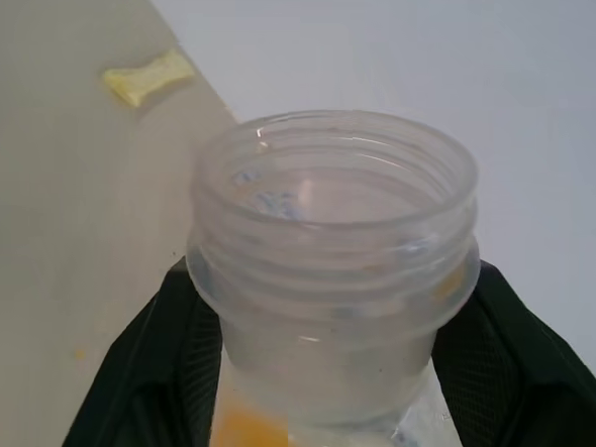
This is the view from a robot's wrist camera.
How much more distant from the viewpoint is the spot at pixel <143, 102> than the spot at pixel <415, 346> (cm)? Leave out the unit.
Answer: 38.6
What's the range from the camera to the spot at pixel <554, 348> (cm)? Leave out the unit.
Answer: 6.4
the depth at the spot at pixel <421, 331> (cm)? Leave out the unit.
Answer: 7.4
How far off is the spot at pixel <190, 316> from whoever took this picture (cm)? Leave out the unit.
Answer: 6.6
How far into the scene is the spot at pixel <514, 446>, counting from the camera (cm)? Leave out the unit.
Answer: 6.5
